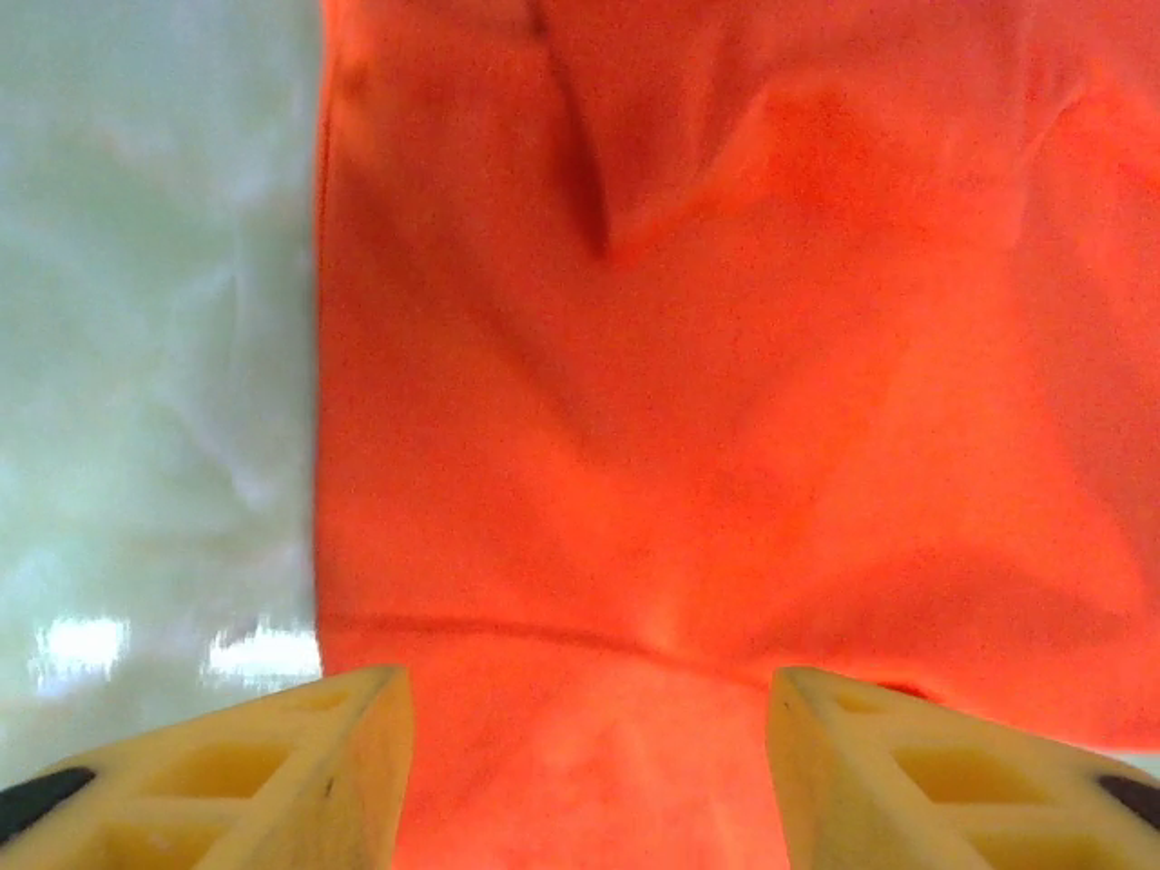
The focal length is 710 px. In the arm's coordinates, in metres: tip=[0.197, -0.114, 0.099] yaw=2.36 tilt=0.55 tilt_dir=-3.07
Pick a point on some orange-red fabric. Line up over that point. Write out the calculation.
Orange-red fabric: pixel (738, 316)
Spot straight below the gripper: (460, 519)
Error right in the image: about 0.077 m
Error up in the image: about 0.052 m
Image right, in the arm's axes = (cos(yaw), sin(yaw)) = (cos(2.36), sin(2.36)) = (-0.710, 0.704)
Image up, in the arm's axes = (-sin(yaw), cos(yaw)) = (-0.704, -0.710)
Move = error right * image right + error up * image up = 0.077 * (-0.710, 0.704) + 0.052 * (-0.704, -0.710) = (-0.091, 0.017) m
New position = tip + move = (0.197, -0.114) + (-0.091, 0.017) = (0.106, -0.097) m
Length of the move = sqrt((-0.091)^2 + 0.017^2) = 0.093 m
Lined up to begin with (within 0.02 m)? 0.093 >= 0.02, so no
